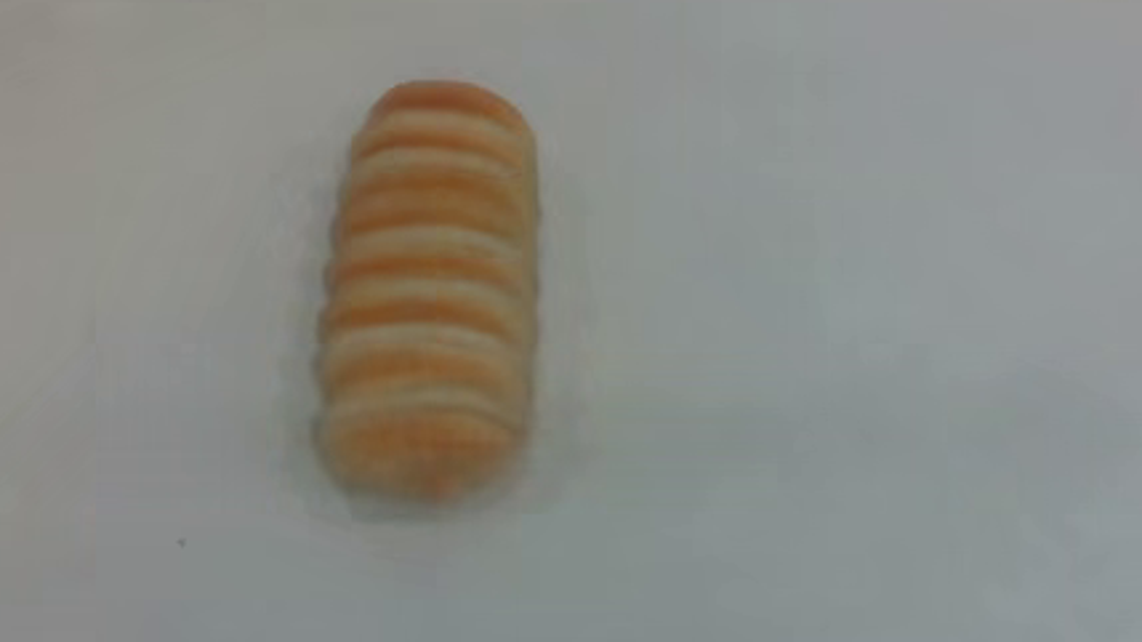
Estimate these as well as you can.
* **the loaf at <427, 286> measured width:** 6.3 cm
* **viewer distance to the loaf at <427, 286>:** 46.6 cm
